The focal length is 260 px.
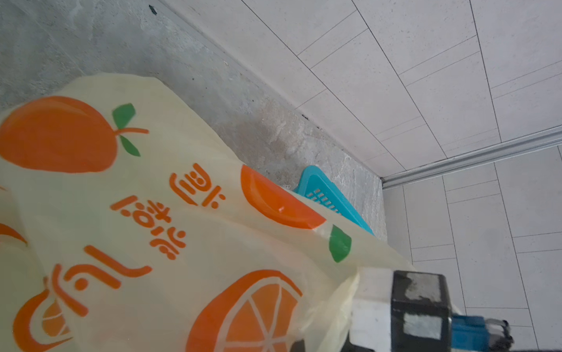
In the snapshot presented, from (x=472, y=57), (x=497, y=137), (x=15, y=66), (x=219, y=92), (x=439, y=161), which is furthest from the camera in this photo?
(x=439, y=161)

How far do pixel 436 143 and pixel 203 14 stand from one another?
2.022 feet

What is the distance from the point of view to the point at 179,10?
419mm

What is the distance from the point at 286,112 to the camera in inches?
21.54

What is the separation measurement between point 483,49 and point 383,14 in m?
0.20

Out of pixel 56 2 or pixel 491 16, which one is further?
pixel 491 16

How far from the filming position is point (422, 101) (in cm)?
56.7

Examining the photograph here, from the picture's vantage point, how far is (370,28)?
1.428ft

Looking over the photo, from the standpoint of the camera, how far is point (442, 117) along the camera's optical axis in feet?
1.99

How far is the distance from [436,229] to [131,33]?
81.3 cm

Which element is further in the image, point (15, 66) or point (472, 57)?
point (472, 57)

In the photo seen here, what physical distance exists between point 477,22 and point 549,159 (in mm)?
462

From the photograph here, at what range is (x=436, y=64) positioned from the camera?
1.595 ft

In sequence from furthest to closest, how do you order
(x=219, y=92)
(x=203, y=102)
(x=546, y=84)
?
(x=546, y=84), (x=219, y=92), (x=203, y=102)

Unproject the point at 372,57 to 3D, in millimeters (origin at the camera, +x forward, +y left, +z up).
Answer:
(482, -168, 197)

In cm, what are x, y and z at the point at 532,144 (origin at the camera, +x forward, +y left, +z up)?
(64.1, -65.8, 7.7)

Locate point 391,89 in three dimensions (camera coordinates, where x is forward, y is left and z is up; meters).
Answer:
(0.543, -0.229, 0.163)

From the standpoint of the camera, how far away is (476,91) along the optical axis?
53.3 centimetres

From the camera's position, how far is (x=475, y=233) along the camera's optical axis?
2.207 ft

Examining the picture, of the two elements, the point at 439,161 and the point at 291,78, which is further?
the point at 439,161

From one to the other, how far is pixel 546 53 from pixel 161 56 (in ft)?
2.09

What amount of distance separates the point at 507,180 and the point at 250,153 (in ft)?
2.30

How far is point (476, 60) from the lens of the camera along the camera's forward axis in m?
0.47
